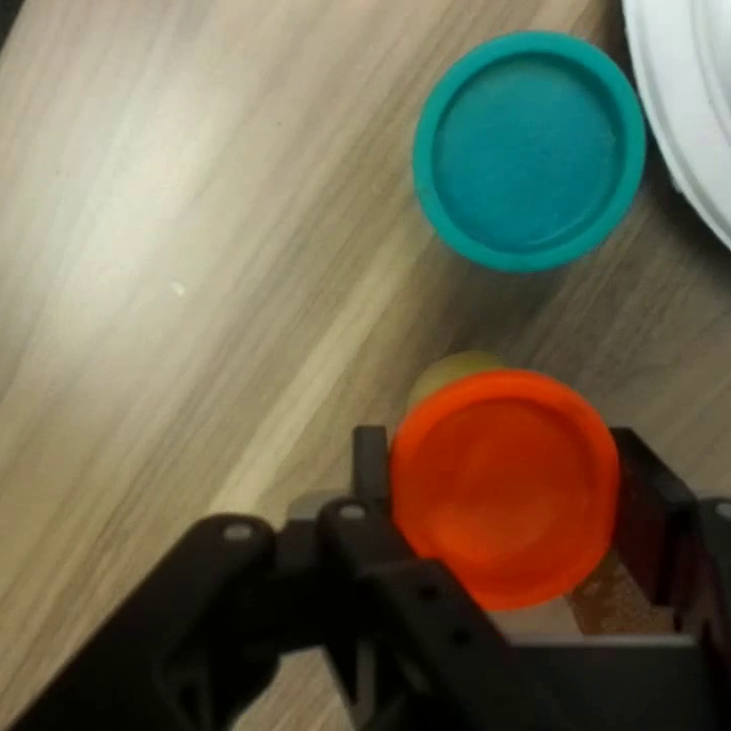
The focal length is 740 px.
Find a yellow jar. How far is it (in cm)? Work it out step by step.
Location: (504, 496)
Opposite edges: (393, 446), (614, 529)
Span in pixels = √((614 - 393)² + (529 - 446)²) = 236 px
Real span ≈ 4.9 cm
Distance = focal length × real span / span in pixels = 740 × 4.9 / 236 = 15.4 cm
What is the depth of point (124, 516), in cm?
24.9
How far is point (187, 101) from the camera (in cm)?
21.0
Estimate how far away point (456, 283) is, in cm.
22.6
